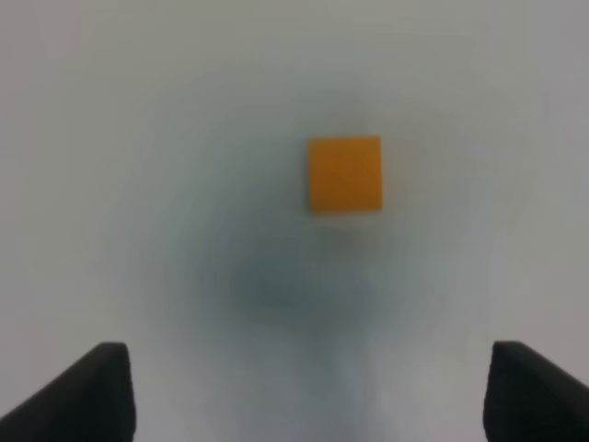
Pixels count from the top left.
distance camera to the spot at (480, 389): 33.4 cm
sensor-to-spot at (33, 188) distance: 35.9 cm
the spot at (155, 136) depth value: 36.5 cm
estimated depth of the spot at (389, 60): 37.1 cm
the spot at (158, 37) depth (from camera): 37.9 cm
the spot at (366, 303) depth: 34.2 cm
